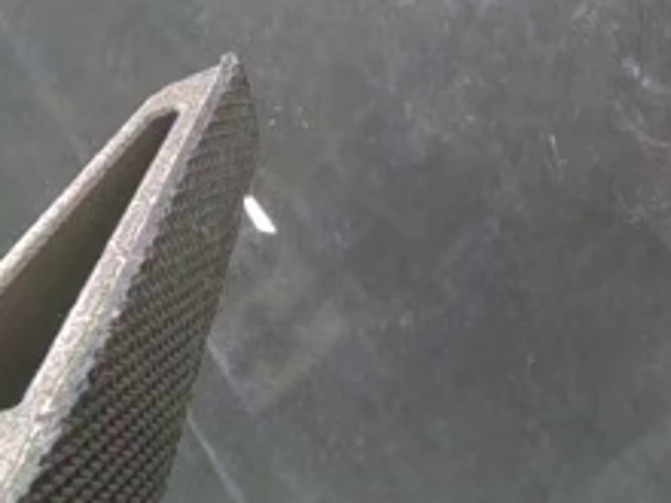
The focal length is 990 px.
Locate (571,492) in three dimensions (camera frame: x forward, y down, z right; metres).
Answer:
(0.285, 0.070, 0.068)

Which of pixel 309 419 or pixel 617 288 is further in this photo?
pixel 309 419

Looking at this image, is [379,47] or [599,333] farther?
[379,47]

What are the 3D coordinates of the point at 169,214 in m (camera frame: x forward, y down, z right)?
(0.110, -0.004, -0.017)

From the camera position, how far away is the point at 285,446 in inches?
13.23

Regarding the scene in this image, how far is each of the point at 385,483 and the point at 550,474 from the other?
2.14 inches

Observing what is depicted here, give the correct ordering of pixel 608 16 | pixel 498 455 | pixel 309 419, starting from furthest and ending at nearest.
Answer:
1. pixel 309 419
2. pixel 498 455
3. pixel 608 16

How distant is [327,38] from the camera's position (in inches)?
12.74

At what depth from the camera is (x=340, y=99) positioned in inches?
12.69

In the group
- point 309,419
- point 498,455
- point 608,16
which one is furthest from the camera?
point 309,419

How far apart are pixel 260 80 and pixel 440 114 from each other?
0.068 meters

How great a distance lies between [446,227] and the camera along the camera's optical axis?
304mm

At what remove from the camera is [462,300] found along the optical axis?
0.990 feet

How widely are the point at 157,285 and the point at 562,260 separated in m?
0.197

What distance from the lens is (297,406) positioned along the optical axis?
13.13 inches

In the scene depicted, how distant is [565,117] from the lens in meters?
0.283

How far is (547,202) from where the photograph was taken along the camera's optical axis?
0.286 m

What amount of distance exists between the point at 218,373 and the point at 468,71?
13.2 centimetres

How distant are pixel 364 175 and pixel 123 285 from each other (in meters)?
0.222

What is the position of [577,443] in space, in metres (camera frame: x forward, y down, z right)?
(0.284, 0.056, 0.070)

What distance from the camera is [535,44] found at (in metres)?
0.287

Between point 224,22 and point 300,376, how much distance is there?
0.121 meters
